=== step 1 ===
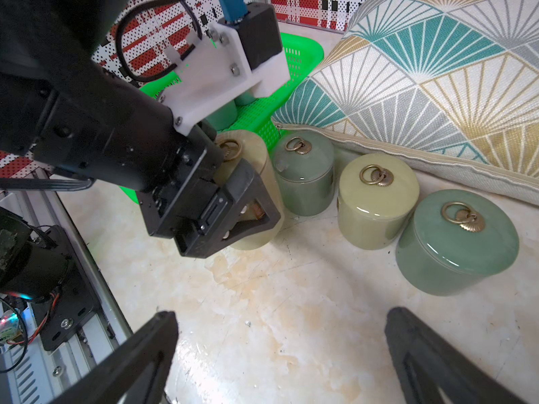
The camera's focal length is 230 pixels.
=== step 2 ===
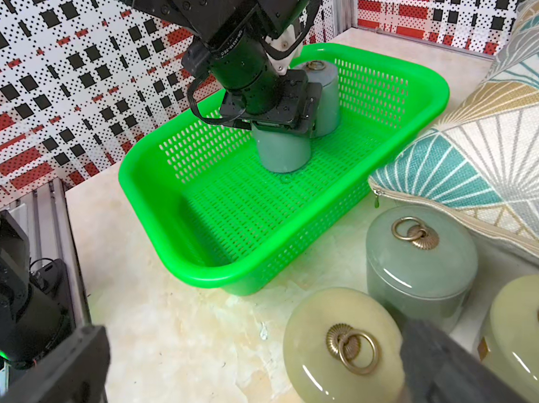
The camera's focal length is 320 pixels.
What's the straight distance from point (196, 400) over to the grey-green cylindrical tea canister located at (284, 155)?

0.280 meters

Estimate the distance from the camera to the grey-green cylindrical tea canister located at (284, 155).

0.439 meters

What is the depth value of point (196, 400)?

0.306 meters

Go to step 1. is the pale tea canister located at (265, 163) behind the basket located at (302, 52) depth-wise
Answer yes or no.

no

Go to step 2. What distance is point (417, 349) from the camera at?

0.094 meters

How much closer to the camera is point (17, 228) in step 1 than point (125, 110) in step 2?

0.291 meters

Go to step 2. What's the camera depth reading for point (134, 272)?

0.408 meters

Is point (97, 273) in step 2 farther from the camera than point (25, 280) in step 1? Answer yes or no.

yes

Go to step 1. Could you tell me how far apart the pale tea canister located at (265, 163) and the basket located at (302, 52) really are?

0.330 meters

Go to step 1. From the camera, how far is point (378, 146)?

0.267 meters

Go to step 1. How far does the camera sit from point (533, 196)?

0.224 meters

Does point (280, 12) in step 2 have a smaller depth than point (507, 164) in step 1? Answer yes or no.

no

